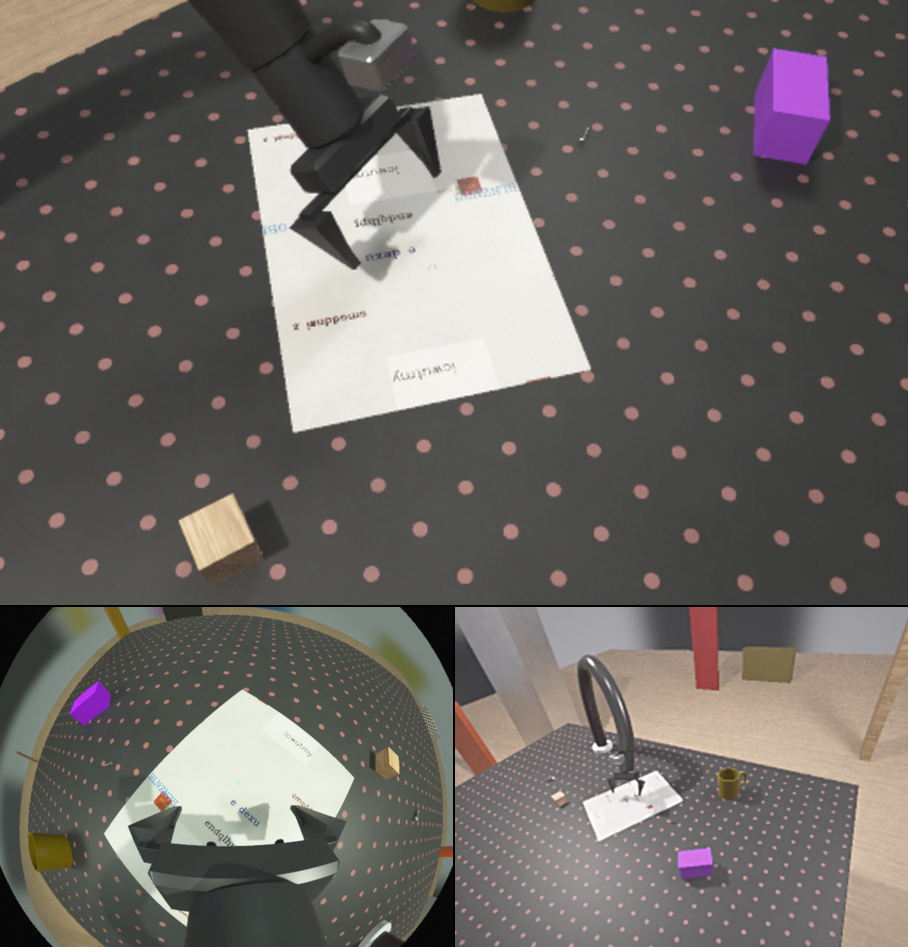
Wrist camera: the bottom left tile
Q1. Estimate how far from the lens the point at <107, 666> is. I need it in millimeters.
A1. Roughly 290 millimeters from the viewpoint.

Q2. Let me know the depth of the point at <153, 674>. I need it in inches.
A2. It's roughly 9 inches from the lens.

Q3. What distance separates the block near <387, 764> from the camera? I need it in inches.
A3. Its depth is about 5 inches.

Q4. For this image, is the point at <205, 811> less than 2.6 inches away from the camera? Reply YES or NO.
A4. NO

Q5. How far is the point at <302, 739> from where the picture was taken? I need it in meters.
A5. 0.18 meters, roughly.

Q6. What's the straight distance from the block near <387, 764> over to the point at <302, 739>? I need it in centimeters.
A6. About 15 centimeters, straight-line.

